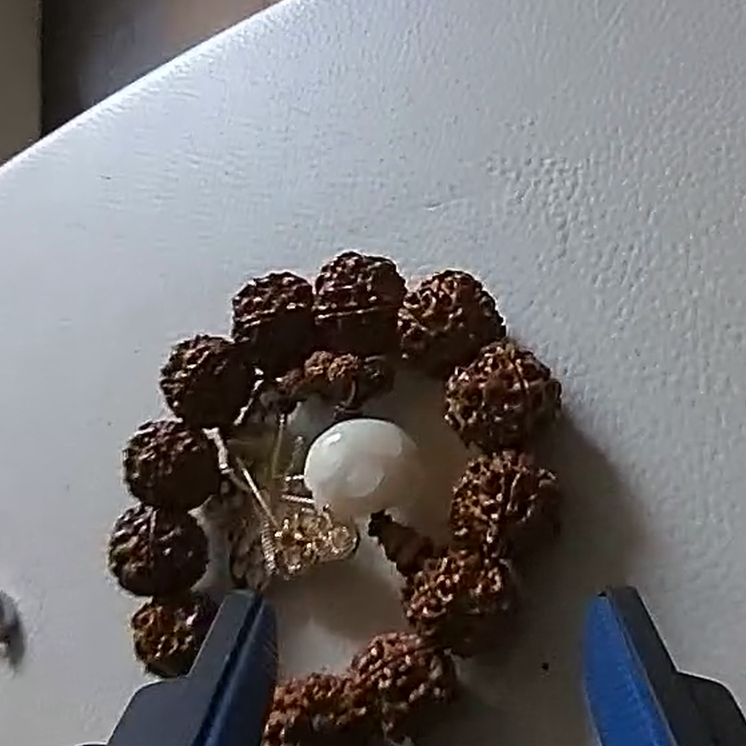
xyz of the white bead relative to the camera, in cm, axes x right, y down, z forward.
(-1.0, 1.1, 13.4)

